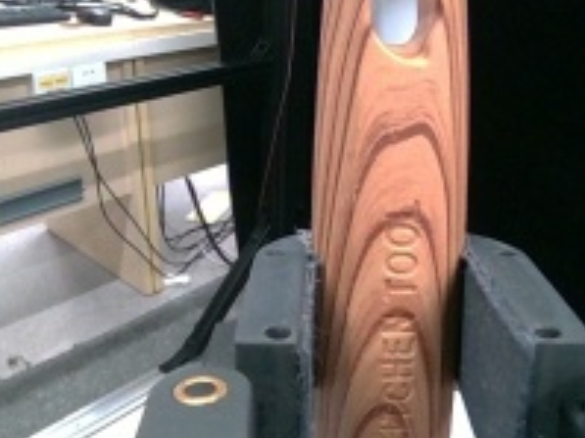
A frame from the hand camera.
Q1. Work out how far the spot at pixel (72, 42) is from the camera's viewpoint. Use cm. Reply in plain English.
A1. Looking through the camera, the spot at pixel (72, 42) is about 142.6 centimeters away.

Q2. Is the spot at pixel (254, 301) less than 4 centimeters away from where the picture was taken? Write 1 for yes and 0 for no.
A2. 0

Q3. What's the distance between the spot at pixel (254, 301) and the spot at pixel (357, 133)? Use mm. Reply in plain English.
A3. The distance from the spot at pixel (254, 301) to the spot at pixel (357, 133) is 30 millimeters.

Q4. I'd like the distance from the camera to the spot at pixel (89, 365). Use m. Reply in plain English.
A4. The spot at pixel (89, 365) sits 1.556 meters from the camera.

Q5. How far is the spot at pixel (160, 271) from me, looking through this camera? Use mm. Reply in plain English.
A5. From the viewpoint of this photo, the spot at pixel (160, 271) is 1835 millimeters away.

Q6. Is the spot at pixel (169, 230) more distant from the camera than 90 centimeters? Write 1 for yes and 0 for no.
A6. 1

